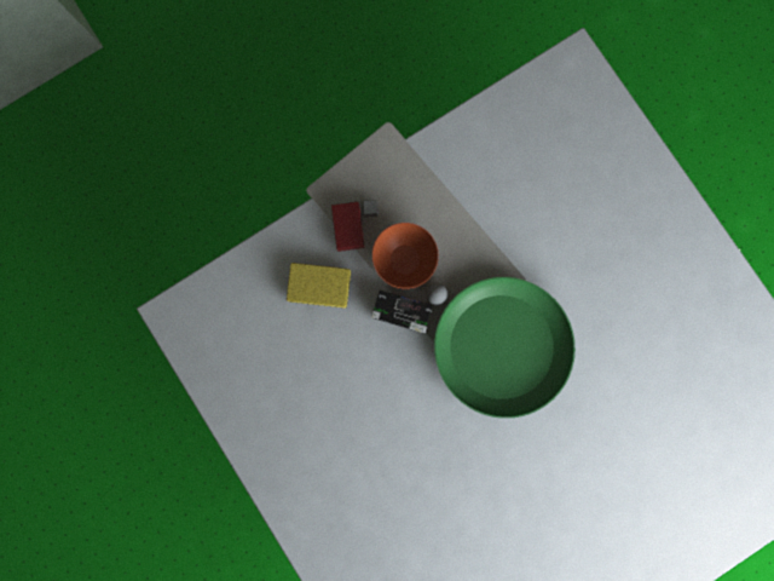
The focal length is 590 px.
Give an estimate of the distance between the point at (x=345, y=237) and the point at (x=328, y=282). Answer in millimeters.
90 mm
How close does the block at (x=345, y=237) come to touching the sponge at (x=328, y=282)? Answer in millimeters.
33 mm
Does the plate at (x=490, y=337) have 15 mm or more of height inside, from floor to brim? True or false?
true
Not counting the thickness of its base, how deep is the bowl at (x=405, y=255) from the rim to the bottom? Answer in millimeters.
57 mm
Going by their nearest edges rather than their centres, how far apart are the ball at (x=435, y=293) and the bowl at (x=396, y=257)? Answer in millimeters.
17 mm
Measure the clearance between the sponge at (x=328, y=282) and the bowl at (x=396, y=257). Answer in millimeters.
50 mm
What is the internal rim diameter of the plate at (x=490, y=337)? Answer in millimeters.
256 mm
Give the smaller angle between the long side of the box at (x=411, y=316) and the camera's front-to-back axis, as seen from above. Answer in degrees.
69 deg
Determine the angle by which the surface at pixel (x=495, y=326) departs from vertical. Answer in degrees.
90 deg
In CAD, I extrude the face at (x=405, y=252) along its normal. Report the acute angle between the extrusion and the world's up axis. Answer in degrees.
1 deg
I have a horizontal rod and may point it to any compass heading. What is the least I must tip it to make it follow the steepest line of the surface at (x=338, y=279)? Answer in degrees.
0 deg
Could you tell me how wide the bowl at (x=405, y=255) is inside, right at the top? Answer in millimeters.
119 mm
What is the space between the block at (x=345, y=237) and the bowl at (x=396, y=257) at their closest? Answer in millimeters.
24 mm
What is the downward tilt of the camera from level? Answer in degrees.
85 deg
